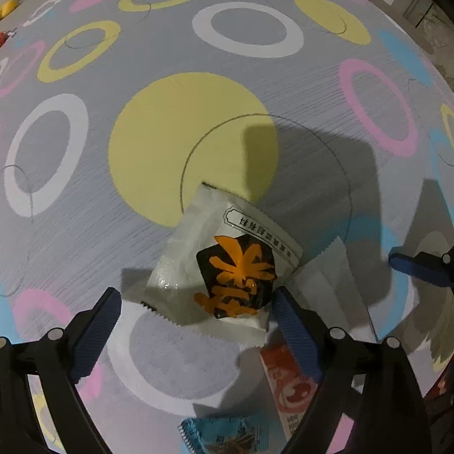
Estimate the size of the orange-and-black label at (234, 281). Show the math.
Physical size ≈ 4.3 cm
Opposite edges: (232, 237), (237, 317)
Apparent size = sqrt((237 - 232)^2 + (317 - 237)^2) = 80 px
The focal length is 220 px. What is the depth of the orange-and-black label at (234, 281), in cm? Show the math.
Distance = focal length * physical size / apparent size = 220 * 4.3 / 80 = 11.8 cm
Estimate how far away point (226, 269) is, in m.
0.11
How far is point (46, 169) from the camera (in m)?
0.14
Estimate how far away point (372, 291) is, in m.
0.11
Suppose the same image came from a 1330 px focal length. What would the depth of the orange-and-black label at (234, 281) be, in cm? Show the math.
Distance = focal length * physical size / apparent size = 1330 * 4.3 / 80 = 71.5 cm
